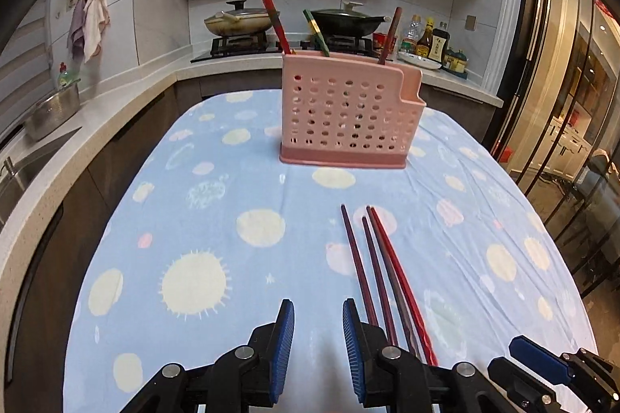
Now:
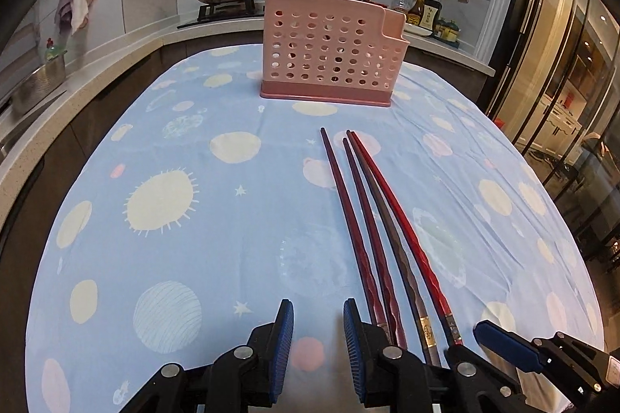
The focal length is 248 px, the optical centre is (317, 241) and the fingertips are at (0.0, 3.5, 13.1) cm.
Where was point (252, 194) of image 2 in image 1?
[281, 283]
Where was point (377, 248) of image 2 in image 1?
[391, 334]
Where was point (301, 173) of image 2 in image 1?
[325, 260]
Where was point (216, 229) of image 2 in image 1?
[251, 319]
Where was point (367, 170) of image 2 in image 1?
[385, 253]
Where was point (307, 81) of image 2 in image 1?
[325, 148]
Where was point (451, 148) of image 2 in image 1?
[462, 214]
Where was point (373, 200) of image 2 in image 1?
[390, 286]
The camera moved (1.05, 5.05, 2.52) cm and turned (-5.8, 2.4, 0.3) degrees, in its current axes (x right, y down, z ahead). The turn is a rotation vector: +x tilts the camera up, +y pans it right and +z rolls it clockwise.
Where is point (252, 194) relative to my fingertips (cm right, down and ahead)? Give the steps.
In image 1: (281, 283)
Lens distortion: small
Without the rotation = (281, 283) rotated by (5.8, -2.4, -0.3) degrees = (271, 258)
Disparity in y = 258 - 194 = 64 px
Pixels from centre = 258 - 241 = 17 px
Depth = (focal length × move down - pixels from centre × move ahead) / disparity = (248 × 5.05 - 17 × 2.52) / 64 = (1252.4 - 42.84) / 64 = 1209.56 / 64 = 18.9 cm
Right of the camera ≈ -5.1 cm
Down from the camera ≈ -3.7 cm
Offset = (right, down, depth) - fingertips = (-5.1, -3.7, 18.9) - (0.0, 3.5, 13.1) = (-5.1, -7.2, 5.8) cm
Would the fingertips close on that exact spot? no
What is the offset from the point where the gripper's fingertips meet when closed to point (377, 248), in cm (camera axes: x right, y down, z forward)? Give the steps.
In image 1: (391, 334)
Lens distortion: too large to triangulate
Estimated depth ≈ 16.7 cm
Right of the camera = (x - centre x) × depth / focal length = (377 - 317) × 16.7 / 248 = 4.0 cm
Down from the camera = (y - centre y) × depth / focal length = (248 - 241) × 16.7 / 248 = 0.5 cm
Offset = (right, down, depth) - fingertips = (4.0, 0.5, 16.7) - (0.0, 3.5, 13.1) = (4.0, -3.0, 3.6) cm
Would the fingertips close on that exact spot? no
